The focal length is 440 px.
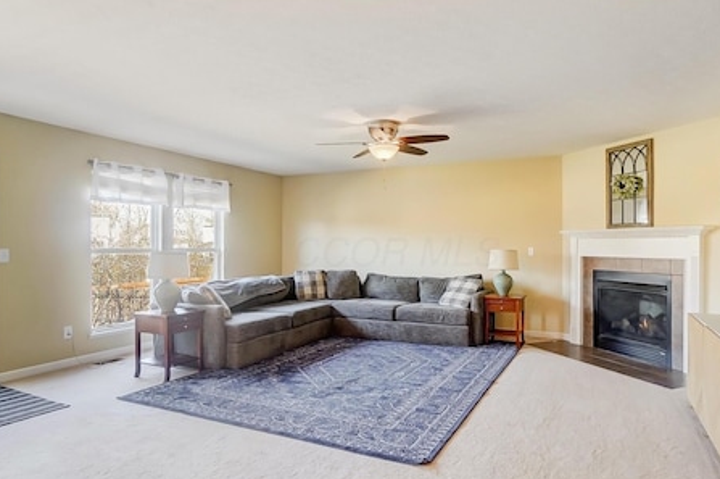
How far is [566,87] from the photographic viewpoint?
319 centimetres

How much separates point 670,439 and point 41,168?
18.9 ft

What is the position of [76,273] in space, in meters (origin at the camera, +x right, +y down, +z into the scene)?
(-2.89, 0.36, 4.76)

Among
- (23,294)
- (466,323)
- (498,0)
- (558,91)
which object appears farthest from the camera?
(466,323)

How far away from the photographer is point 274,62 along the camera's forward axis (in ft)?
9.61

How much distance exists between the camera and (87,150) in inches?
192

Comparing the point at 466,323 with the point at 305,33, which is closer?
the point at 305,33

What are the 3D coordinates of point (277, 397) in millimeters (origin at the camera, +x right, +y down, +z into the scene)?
(-640, 1267, 3526)

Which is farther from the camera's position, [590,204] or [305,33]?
[590,204]

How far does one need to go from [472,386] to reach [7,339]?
167 inches

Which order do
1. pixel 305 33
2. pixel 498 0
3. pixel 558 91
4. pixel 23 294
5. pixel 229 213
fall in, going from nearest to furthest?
1. pixel 498 0
2. pixel 305 33
3. pixel 558 91
4. pixel 23 294
5. pixel 229 213

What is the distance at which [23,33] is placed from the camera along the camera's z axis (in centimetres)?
267

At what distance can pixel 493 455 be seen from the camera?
2.50m

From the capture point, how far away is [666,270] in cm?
425

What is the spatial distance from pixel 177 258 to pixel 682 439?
4449 millimetres

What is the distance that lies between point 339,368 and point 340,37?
301 cm

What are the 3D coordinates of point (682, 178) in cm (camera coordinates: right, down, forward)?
(320, -61, 407)

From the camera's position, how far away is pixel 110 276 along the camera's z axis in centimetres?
509

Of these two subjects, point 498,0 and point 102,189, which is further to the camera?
point 102,189

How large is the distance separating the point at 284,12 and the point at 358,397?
2739 mm

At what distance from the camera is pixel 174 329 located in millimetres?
4276

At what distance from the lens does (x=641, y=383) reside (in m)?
3.65

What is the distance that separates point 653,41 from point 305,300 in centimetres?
497
